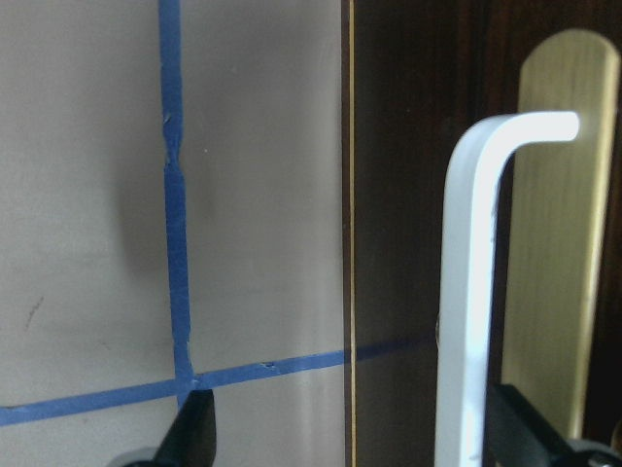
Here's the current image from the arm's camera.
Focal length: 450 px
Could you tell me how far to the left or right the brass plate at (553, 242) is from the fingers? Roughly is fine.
2 in right, more or less.
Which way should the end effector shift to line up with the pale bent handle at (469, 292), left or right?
For the pale bent handle at (469, 292), it's right.
